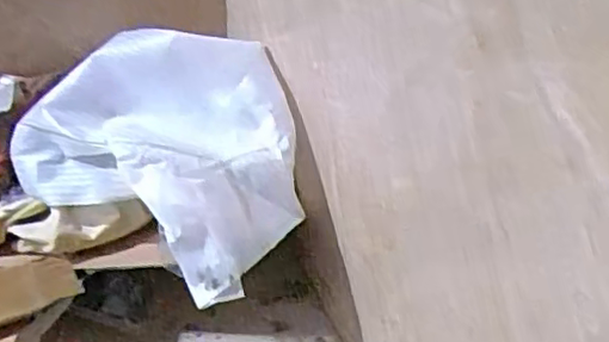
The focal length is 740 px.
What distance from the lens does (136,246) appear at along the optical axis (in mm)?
873

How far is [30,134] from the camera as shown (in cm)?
86.5

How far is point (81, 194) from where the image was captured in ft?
2.826

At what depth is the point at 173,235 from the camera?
2.545 ft

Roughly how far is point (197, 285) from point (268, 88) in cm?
24.0

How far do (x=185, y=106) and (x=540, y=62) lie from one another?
0.446 metres

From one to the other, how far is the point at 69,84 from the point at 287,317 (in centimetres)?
39.0

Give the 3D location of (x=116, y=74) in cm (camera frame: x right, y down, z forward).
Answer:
(-22.5, -11.6, 87.5)

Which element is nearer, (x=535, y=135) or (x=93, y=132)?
(x=535, y=135)

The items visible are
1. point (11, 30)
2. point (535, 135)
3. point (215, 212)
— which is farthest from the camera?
point (11, 30)

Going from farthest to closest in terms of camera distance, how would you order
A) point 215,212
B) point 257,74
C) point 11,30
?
point 11,30, point 257,74, point 215,212

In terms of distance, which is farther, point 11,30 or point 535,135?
point 11,30

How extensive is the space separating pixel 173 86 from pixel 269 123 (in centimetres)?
12.2

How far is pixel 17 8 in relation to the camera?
1048 mm

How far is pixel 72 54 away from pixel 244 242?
467 millimetres

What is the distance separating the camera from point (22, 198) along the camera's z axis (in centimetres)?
90.5

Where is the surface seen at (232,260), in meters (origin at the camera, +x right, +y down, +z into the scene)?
(-0.075, 0.093, 0.767)

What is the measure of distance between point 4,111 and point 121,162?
17.6 cm

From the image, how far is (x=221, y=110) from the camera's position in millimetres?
861

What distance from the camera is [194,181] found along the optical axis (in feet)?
2.617

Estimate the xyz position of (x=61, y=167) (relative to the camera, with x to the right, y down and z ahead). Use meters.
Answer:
(-0.288, -0.004, 0.867)

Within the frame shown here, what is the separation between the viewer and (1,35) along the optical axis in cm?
103.9

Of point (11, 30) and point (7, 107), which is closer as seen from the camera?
point (7, 107)
